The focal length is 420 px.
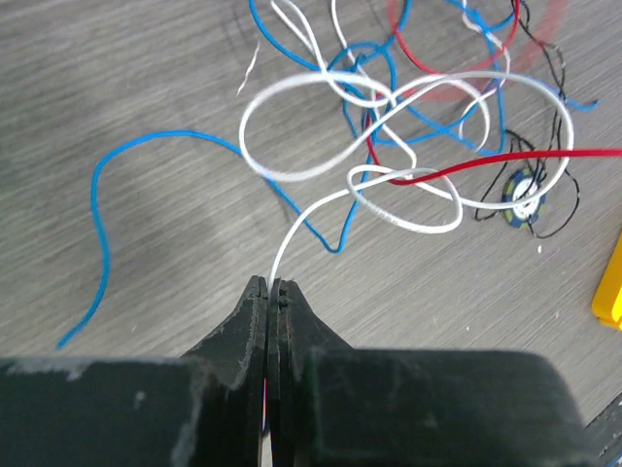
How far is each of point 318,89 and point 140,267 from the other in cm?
11.9

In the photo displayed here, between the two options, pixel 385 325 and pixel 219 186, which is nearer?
pixel 219 186

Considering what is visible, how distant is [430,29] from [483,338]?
20.1 centimetres

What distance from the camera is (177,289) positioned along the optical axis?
0.624ft

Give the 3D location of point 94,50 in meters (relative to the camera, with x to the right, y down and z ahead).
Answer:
(-0.085, -0.072, 0.159)

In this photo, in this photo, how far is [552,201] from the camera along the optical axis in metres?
0.31

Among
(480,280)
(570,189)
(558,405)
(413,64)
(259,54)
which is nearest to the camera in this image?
(558,405)

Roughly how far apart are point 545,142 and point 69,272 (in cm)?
29.7

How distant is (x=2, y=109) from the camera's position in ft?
0.48

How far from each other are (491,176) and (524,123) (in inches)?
1.67

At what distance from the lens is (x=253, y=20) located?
186 millimetres

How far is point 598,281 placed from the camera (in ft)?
1.15

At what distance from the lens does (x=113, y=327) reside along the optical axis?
7.06 inches

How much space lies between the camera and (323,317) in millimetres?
231

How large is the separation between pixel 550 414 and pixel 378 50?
8.51 inches

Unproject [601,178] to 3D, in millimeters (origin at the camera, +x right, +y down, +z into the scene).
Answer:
(218, -41, 329)

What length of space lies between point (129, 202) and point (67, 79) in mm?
53

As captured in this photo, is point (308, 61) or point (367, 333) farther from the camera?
point (367, 333)

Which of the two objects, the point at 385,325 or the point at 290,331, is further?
the point at 385,325

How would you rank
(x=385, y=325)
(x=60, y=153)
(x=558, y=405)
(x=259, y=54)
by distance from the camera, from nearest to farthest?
(x=558, y=405) → (x=60, y=153) → (x=259, y=54) → (x=385, y=325)

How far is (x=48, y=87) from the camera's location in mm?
153

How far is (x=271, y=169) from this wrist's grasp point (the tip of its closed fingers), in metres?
0.07

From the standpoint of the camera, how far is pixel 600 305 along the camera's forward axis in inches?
13.69

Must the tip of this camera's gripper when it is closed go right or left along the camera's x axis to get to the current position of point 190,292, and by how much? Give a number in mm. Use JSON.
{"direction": "left", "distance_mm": 43}

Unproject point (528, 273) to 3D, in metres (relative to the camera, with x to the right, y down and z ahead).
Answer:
(0.154, 0.029, 0.308)

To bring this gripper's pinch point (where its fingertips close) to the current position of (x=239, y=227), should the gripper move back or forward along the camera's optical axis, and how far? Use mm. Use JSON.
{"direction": "forward", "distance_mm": 51}

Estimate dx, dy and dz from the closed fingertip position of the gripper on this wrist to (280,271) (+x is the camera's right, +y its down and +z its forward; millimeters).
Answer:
(-2, 1, 65)
